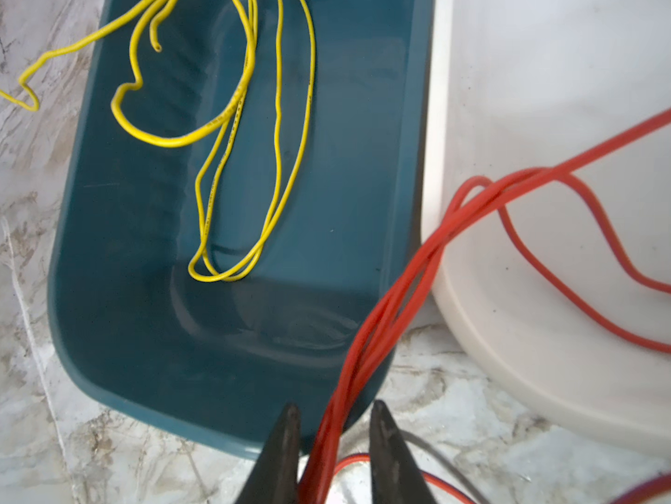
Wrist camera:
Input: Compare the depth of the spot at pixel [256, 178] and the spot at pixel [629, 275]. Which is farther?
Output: spot at pixel [256, 178]
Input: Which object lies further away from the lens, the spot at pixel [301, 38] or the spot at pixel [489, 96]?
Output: spot at pixel [301, 38]
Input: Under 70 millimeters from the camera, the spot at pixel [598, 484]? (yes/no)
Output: no
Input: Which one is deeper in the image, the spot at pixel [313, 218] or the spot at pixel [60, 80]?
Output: spot at pixel [60, 80]
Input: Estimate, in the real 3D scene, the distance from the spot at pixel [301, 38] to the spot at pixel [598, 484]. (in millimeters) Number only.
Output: 251
